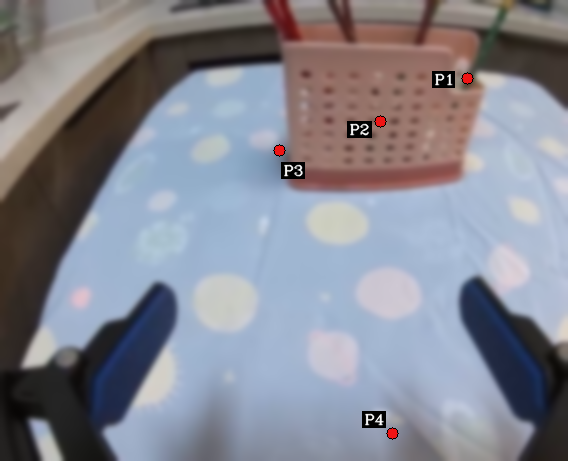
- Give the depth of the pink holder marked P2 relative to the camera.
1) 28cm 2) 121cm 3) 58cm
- 1
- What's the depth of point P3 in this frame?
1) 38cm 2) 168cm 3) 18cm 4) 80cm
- 1
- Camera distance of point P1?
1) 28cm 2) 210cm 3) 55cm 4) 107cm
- 1
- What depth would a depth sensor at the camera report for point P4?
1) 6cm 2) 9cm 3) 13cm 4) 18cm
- 4
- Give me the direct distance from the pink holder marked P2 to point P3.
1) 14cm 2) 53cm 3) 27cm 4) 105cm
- 1
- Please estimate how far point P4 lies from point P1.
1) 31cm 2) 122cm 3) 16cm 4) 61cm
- 1
